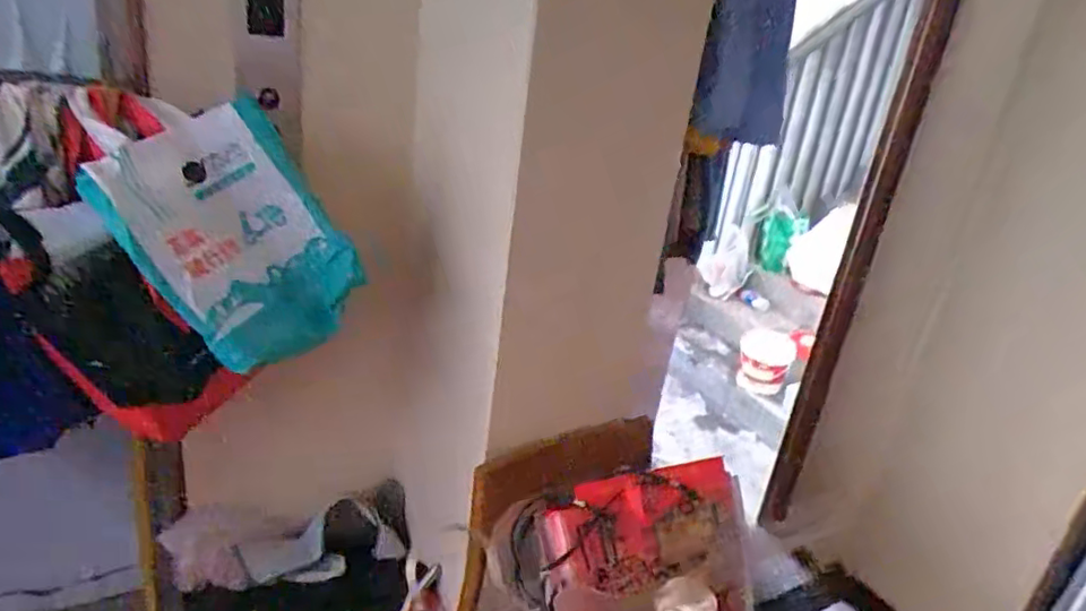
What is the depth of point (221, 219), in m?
0.967
